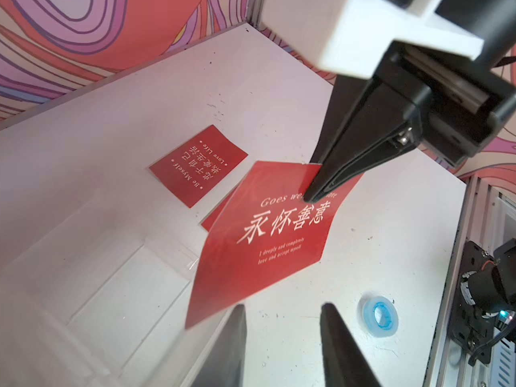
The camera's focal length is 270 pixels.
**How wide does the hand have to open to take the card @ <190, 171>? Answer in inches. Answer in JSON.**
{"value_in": 3.7}

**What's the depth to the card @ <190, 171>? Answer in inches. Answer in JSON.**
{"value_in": 18.2}

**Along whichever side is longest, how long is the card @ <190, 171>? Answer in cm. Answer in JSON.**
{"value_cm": 13.9}

